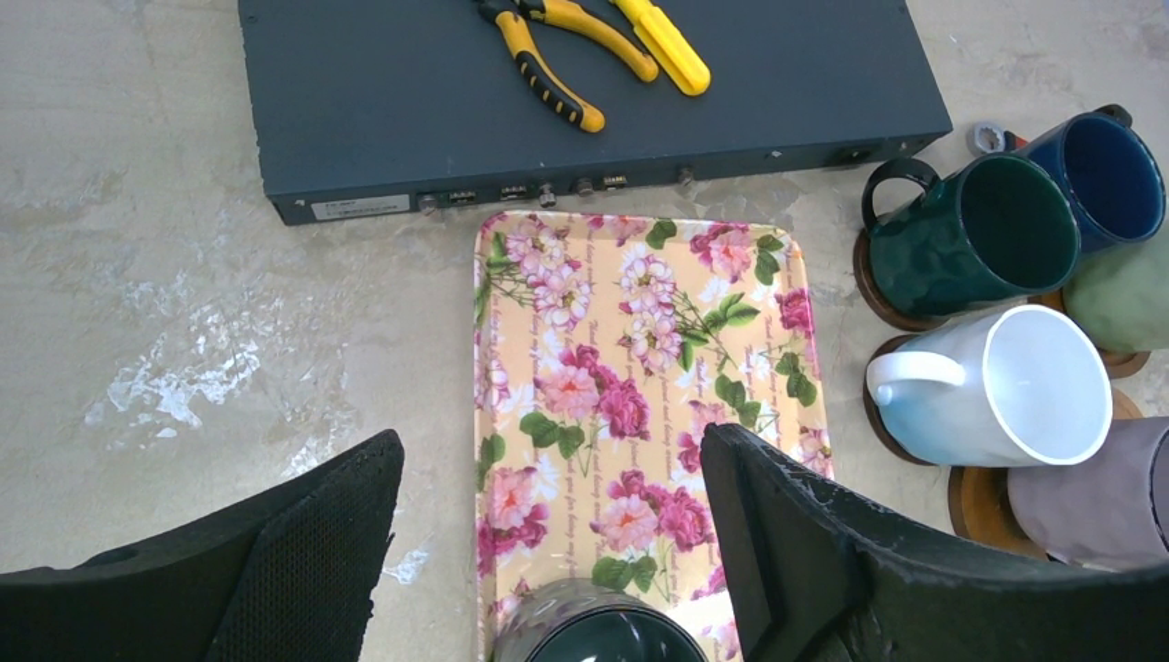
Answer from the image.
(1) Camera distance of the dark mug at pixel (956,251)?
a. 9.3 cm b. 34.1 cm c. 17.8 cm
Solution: b.
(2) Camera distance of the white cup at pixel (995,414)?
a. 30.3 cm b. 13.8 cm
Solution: a.
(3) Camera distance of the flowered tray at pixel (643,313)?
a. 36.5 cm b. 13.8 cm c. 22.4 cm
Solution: a.
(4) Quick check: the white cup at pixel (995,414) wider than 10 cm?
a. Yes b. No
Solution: b.
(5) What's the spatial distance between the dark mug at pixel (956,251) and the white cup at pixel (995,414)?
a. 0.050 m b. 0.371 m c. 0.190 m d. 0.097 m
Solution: d.
